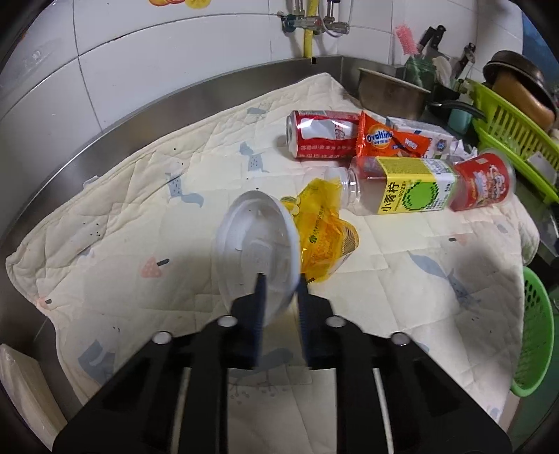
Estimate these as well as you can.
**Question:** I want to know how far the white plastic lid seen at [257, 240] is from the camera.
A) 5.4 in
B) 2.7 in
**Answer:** A

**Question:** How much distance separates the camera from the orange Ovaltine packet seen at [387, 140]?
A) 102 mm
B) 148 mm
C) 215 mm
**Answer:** C

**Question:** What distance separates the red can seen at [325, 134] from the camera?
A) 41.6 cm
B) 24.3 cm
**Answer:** B

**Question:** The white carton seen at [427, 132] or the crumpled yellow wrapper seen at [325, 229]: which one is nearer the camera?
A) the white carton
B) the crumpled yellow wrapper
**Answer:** B

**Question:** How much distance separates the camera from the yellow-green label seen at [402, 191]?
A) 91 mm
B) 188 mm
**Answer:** B

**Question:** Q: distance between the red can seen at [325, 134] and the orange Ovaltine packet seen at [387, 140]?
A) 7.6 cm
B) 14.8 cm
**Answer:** A

